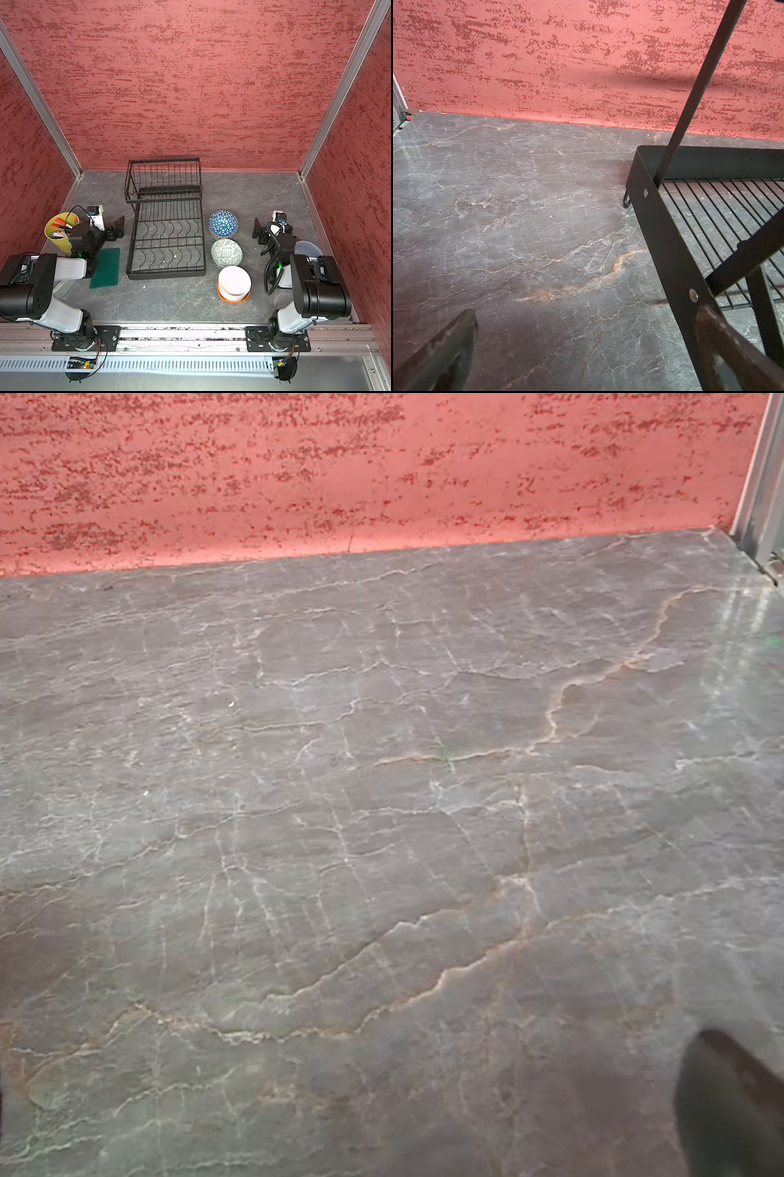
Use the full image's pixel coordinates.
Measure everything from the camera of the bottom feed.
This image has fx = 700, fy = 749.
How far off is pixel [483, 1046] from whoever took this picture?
Around 0.221 m.
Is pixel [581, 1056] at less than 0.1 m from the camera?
No.
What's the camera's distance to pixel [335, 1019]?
Around 0.227 m.
